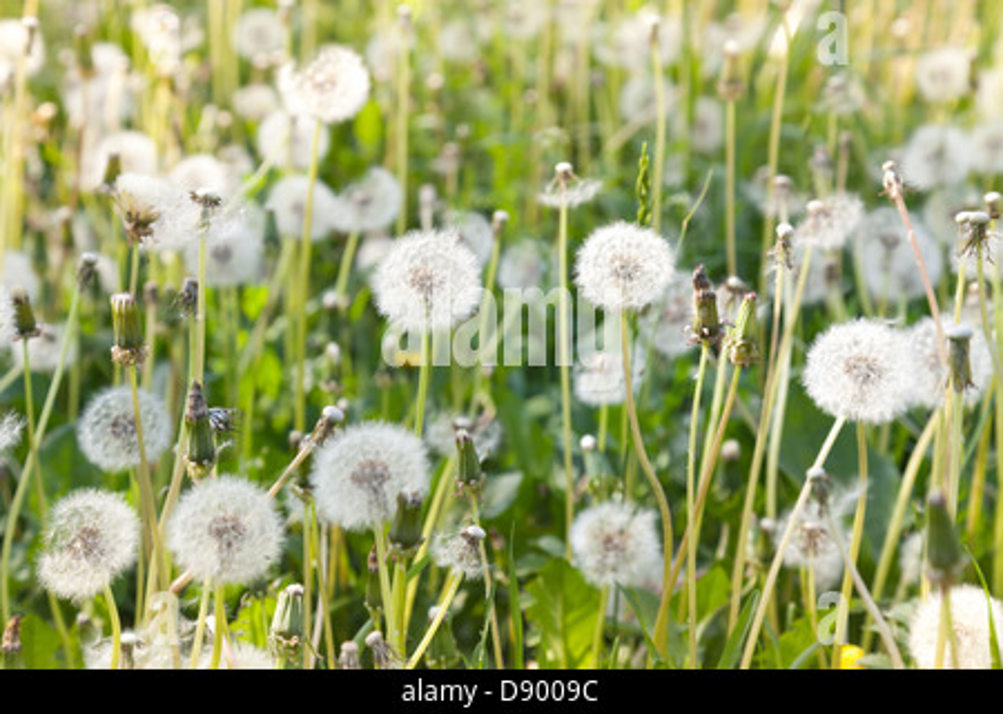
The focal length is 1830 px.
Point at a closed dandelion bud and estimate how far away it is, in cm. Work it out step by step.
Position in the image: (199, 436)
Endpoints: (195, 382), (201, 476)
Size in pixels = √((201 − 195)² + (476 − 382)²) = 94 px
True size ≈ 3.4 cm
Distance from the camera = focal length × true size ÷ size in pixels = 1830 × 3.4 ÷ 94 = 66.2 cm
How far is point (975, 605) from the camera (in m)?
0.70
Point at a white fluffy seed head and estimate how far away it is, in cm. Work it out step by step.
Position in the image: (861, 371)
Endpoints: (805, 364), (912, 378)
Size in pixels = √((912 − 805)² + (378 − 364)²) = 108 px
True size ≈ 4.1 cm
Distance from the camera = focal length × true size ÷ size in pixels = 1830 × 4.1 ÷ 108 = 69.5 cm
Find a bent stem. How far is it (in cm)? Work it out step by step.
Position in the image: (656, 489)
Endpoints: (620, 315), (665, 654)
Size in pixels = √((665 − 620)² + (654 − 315)²) = 342 px
True size ≈ 13.5 cm
Distance from the camera = focal length × true size ÷ size in pixels = 1830 × 13.5 ÷ 342 = 72.2 cm
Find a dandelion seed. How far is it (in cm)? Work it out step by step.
Position in the image: (366, 474)
Endpoints: (317, 507), (420, 440)
Size in pixels = √((420 − 317)² + (507 − 440)²) = 123 px
True size ≈ 4.6 cm
Distance from the camera = focal length × true size ÷ size in pixels = 1830 × 4.6 ÷ 123 = 68.4 cm
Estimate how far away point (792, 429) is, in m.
0.87
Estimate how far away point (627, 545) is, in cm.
77.4
